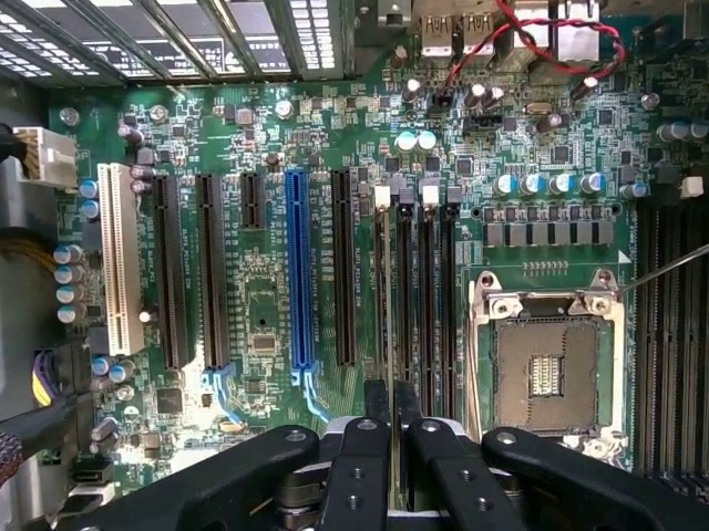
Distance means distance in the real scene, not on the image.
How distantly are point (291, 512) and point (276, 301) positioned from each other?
11.8 centimetres

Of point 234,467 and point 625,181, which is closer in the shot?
point 234,467

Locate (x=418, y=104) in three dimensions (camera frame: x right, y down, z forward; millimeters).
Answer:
(30, -76, 200)

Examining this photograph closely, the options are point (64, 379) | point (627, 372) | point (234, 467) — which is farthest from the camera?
point (627, 372)

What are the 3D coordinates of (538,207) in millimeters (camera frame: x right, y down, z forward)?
(87, -30, 203)

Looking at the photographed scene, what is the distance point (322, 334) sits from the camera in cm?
20.7

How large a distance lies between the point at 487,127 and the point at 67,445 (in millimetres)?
231

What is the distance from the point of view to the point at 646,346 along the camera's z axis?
0.203 metres

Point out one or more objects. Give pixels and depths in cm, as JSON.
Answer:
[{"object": "motherboard", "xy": [266, 321], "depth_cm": 20.7}, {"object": "square processor socket", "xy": [542, 376], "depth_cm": 20.8}]

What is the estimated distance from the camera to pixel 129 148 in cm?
19.8

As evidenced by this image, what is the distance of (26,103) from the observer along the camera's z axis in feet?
0.628

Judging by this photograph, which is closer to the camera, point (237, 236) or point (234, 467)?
point (234, 467)

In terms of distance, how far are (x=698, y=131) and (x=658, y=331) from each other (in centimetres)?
9.4

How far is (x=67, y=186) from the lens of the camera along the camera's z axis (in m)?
0.195

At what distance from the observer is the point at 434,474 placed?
88 millimetres

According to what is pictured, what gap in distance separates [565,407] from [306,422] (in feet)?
0.411

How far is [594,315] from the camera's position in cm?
20.4

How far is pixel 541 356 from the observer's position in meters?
0.207
